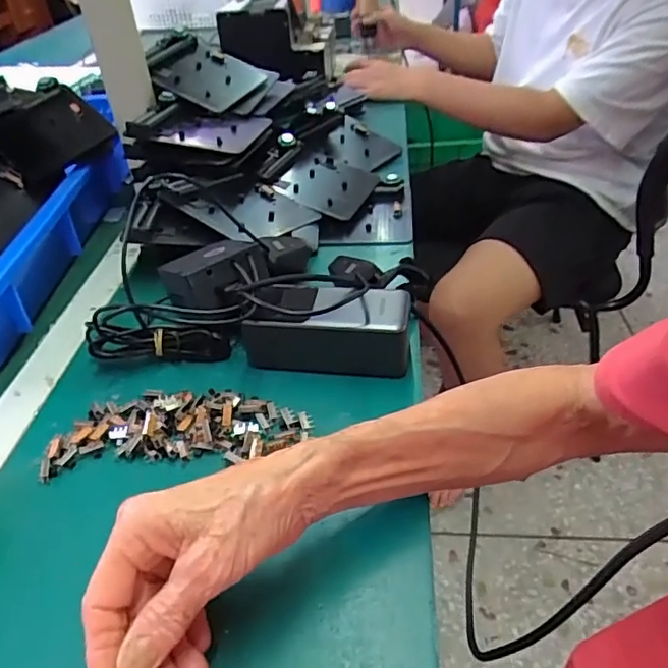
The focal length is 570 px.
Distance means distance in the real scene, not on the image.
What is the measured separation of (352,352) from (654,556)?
0.997 metres

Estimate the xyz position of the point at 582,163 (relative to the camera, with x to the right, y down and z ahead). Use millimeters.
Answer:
(451, -309, 1038)

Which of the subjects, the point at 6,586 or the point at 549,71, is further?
the point at 549,71

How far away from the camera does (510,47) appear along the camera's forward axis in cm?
110.2

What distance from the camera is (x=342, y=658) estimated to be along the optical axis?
0.956 ft

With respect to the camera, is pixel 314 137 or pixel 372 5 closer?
pixel 314 137

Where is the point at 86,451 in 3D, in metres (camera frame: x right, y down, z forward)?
(-0.175, 0.083, 0.405)

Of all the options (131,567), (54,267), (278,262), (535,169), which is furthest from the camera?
(535,169)

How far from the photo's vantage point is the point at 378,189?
68.5cm

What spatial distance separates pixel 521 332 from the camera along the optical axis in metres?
1.678

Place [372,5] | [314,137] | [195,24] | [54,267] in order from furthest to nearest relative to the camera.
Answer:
[195,24] > [372,5] > [314,137] > [54,267]

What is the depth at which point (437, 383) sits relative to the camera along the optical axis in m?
1.576

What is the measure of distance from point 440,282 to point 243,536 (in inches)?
28.83

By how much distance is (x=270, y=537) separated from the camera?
0.269 meters

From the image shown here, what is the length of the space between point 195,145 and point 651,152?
858 mm

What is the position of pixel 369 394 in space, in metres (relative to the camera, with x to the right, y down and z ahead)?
(0.027, 0.047, 0.445)

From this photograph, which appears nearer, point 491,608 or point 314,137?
point 314,137

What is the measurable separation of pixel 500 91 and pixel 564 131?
0.138 m

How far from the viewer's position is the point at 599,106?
919 mm

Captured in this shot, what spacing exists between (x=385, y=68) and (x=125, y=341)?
0.816 meters

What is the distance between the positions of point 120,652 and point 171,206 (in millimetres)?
419

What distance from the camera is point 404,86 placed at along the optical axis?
3.322 feet

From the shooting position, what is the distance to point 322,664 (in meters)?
0.291
